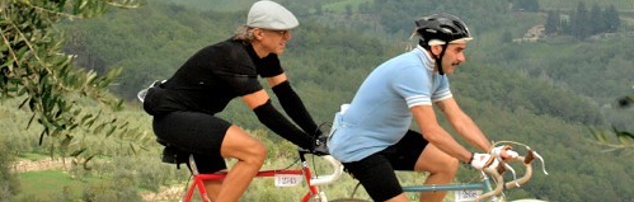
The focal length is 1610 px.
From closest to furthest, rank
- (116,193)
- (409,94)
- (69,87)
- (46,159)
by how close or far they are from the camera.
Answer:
(69,87), (409,94), (116,193), (46,159)

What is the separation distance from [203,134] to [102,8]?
2361 millimetres

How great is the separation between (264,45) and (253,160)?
705 mm

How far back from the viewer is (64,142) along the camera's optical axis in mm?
7241

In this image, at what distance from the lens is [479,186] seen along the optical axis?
9508 millimetres

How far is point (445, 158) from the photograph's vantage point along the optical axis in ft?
31.5

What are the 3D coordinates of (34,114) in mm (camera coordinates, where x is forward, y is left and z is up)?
(7133, 1252, -62)

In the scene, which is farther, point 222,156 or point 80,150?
point 222,156

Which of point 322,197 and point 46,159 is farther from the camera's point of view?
point 46,159

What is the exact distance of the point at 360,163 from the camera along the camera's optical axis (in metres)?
9.42

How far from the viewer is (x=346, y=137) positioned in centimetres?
946

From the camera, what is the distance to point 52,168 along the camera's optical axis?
207 feet

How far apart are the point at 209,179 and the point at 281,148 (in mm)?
14618

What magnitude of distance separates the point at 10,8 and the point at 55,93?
0.43 metres

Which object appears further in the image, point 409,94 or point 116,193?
point 116,193

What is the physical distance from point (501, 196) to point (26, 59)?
345 cm

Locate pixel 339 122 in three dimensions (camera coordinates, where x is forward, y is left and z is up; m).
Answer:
(9.69, -0.14, -0.13)

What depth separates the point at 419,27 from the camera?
29.9 feet

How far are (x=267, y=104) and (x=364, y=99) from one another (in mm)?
582

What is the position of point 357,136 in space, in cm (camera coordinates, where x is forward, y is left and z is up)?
(943, -24, -21)

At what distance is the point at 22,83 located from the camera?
23.7ft

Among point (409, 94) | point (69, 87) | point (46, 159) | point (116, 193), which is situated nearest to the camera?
point (69, 87)

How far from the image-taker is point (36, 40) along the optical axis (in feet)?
23.6
